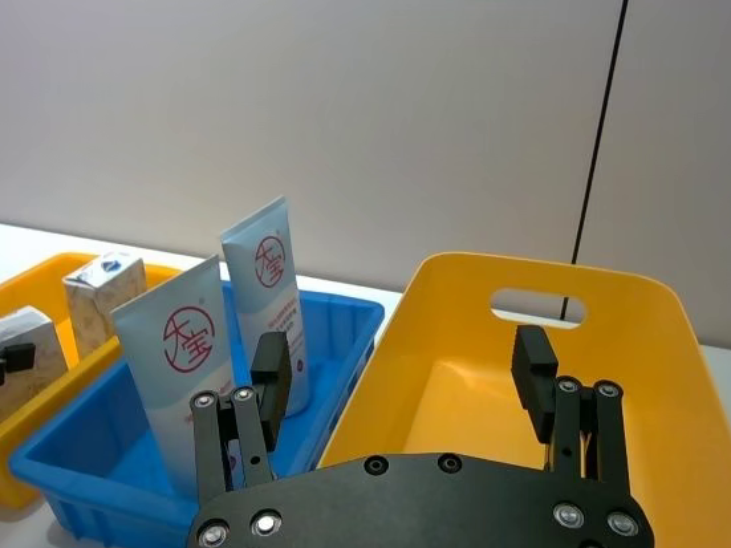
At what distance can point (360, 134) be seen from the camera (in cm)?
50.5

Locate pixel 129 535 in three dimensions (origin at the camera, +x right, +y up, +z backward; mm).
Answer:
(-142, -158, -311)

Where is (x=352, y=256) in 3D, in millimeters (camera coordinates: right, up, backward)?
(-15, 19, -583)

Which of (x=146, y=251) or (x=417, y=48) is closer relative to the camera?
(x=417, y=48)

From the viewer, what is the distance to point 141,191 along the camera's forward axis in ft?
2.10

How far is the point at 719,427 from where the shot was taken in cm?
25.5

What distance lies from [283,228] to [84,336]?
0.693 feet

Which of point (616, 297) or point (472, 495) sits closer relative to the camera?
point (472, 495)

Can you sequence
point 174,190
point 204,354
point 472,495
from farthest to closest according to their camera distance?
point 174,190
point 204,354
point 472,495

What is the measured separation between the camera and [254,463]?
0.452 ft

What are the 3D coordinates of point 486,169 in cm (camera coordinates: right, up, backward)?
(11.1, 9.6, -47.7)

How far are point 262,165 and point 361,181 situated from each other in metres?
0.11

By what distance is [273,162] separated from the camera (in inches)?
21.93

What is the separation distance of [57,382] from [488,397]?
0.32 m

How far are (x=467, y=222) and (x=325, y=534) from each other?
43.3 cm

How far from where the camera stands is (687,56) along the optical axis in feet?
1.25

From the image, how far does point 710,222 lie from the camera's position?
43.0cm

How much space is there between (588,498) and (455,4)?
410mm

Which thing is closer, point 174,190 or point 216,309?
point 216,309

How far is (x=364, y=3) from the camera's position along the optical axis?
445 mm

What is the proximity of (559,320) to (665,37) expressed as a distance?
27.1 centimetres

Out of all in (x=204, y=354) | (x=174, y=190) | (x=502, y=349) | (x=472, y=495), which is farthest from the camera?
(x=174, y=190)

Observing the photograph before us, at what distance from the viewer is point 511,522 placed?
103 mm
